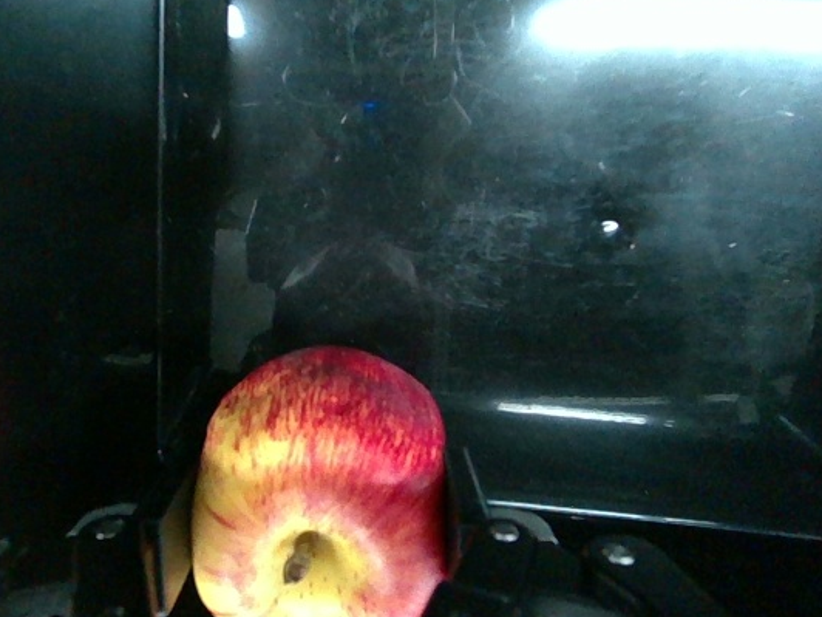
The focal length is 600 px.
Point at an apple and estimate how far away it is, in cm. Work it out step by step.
Position in the image: (319, 486)
Edge pixels: (195, 489), (445, 489)
Size in pixels = 445 - 195 = 250 px
Physical size ~ 5.7 cm
Distance = focal length * physical size / size in pixels = 600 * 5.7 / 250 = 13.7 cm
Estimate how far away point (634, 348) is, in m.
0.208
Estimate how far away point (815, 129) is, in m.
0.183
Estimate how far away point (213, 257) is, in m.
0.205
